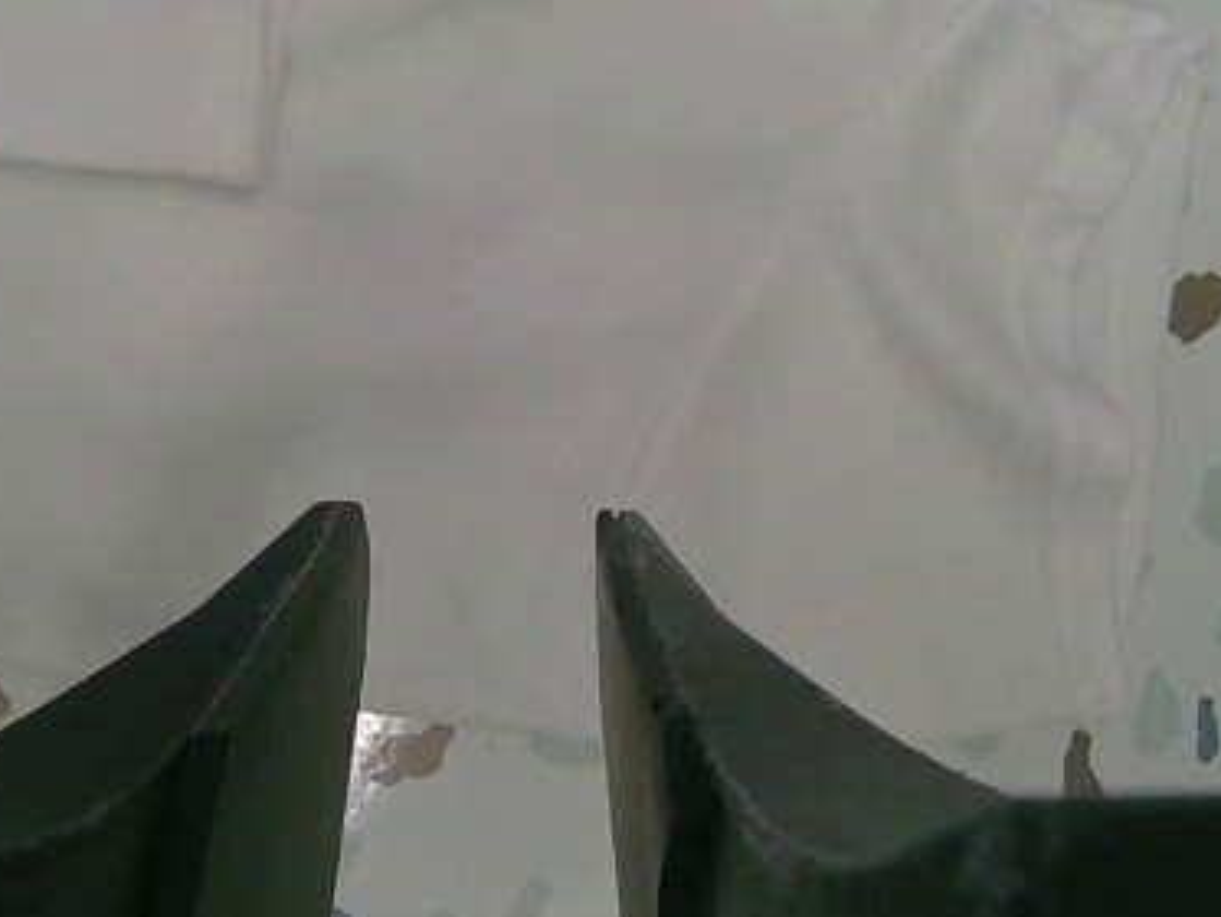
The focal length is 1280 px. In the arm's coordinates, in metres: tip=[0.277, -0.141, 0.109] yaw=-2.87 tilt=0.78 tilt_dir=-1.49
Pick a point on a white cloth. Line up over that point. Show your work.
White cloth: pixel (718, 181)
Going straight down, the gripper lands at: (403, 406)
Error right in the image ≈ 0.064 m
Error up in the image ≈ 0.044 m
Image right, in the arm's axes = (cos(yaw), sin(yaw)) = (cos(-2.87), sin(-2.87)) = (-0.963, -0.268)
Image up, in the arm's axes = (-sin(yaw), cos(yaw)) = (0.268, -0.963)
Move = error right · image right + error up · image up = 0.064 · (-0.963, -0.268) + 0.044 · (0.268, -0.963) = (-0.050, -0.060) m
Target = tip + move = (0.277, -0.141) + (-0.050, -0.060) = (0.227, -0.201) m
Distance to move = √((-0.050)² + (-0.060)²) = 0.078 m
Lined up to begin with (within 0.02 m)? 0.078 ≥ 0.02, so no
